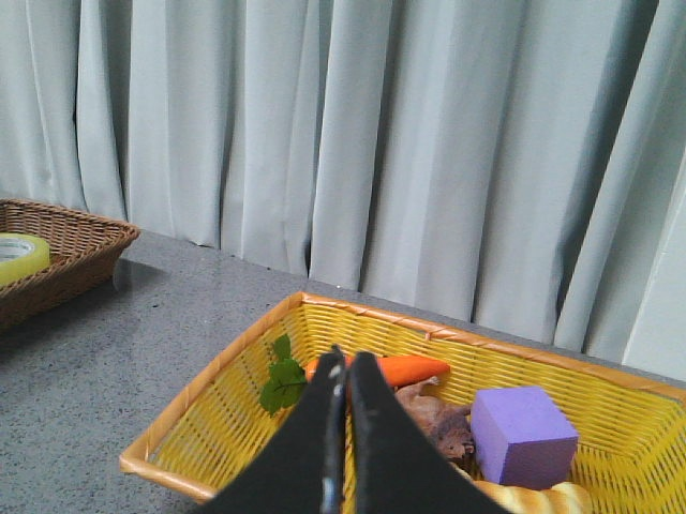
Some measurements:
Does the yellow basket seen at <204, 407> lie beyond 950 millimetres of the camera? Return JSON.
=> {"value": false}
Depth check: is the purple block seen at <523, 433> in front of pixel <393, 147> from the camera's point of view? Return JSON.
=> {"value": true}
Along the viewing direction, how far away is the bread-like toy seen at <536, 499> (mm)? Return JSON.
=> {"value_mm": 365}
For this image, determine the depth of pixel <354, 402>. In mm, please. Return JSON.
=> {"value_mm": 92}
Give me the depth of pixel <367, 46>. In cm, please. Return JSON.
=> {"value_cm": 64.4}
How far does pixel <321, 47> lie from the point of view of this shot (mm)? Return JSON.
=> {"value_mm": 670}
